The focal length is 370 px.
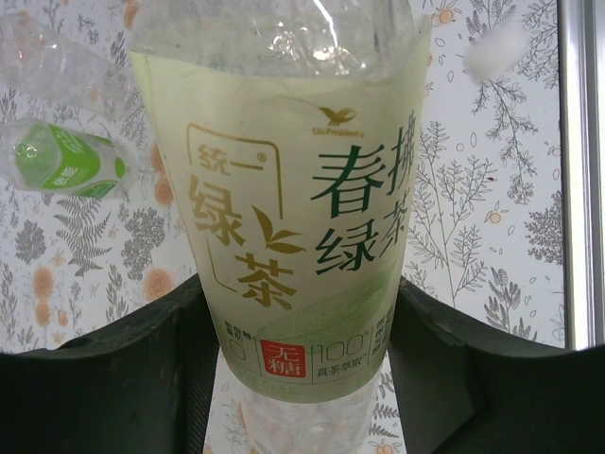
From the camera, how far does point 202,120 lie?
0.066 metres

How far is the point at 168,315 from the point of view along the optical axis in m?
0.090

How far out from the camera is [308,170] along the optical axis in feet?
0.224

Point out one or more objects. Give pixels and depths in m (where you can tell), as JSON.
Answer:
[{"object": "green-labelled bottle", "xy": [66, 164], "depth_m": 0.341}, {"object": "tea bottle", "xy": [285, 237], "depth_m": 0.077}, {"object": "clear unlabelled bottle", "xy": [47, 57]}]

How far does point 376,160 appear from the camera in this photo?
71 millimetres

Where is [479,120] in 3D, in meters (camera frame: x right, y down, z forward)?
(0.144, -0.085, 0.293)

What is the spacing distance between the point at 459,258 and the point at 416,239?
0.121ft

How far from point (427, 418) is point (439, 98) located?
0.901ft

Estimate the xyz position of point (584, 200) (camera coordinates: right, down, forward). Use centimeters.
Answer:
(20.8, -2.0, 26.6)

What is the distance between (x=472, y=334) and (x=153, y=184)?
0.397 meters

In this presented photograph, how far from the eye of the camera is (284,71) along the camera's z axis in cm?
6.2

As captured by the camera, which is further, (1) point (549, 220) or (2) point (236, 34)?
(1) point (549, 220)

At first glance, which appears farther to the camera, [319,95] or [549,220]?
[549,220]

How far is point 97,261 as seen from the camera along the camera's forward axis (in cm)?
44.7

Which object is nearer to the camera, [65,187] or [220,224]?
[220,224]

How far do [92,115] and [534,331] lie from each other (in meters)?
0.519

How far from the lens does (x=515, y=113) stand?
0.283m

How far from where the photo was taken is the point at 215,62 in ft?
0.208
